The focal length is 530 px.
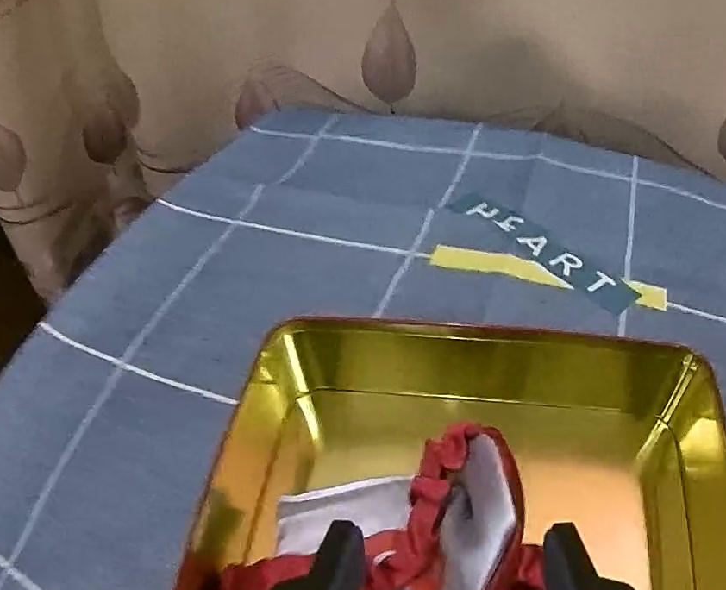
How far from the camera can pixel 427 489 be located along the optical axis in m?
0.160

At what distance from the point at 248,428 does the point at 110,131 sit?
53.9cm

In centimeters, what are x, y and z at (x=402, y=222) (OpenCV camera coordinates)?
(2.4, -4.5, 33.1)

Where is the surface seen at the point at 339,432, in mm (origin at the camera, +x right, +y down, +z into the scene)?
(-11, 58, 221)

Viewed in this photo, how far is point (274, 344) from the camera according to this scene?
203 millimetres

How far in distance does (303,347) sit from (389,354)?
0.115ft

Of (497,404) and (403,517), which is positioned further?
(497,404)

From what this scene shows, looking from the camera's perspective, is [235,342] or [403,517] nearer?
[403,517]

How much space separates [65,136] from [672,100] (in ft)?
1.955

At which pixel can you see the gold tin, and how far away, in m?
[711, 487], 0.147 m

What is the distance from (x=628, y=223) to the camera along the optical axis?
0.309 meters

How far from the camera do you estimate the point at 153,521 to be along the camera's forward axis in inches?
8.02

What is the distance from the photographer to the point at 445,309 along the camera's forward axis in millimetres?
273

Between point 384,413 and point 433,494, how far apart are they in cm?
6.9

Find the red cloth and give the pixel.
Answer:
[435, 556]

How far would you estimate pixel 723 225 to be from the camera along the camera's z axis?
303 mm

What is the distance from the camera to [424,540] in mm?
154

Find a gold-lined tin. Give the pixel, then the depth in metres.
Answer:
(711,418), 0.156 metres

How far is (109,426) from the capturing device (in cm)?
24.2

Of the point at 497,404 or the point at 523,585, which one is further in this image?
the point at 497,404
